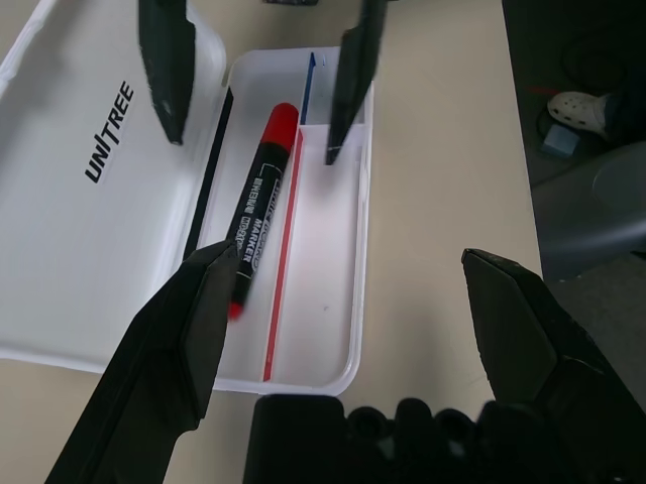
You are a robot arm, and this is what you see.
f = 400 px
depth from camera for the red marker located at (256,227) 197 millimeters
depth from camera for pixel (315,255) 198 millimeters
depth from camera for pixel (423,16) 271 millimeters
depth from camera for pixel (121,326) 172 millimeters
